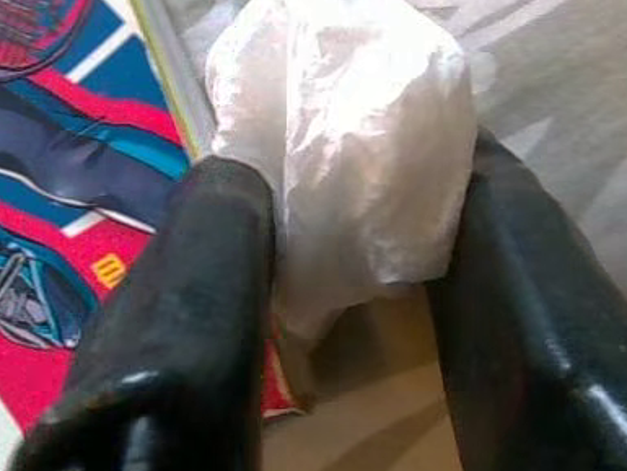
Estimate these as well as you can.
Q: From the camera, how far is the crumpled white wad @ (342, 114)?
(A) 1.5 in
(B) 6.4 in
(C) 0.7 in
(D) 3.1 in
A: D
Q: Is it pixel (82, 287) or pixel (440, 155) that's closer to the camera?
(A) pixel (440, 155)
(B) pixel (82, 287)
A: A
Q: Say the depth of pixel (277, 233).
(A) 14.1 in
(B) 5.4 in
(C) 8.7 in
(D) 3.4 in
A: D
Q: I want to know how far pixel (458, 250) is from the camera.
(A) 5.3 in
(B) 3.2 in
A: B
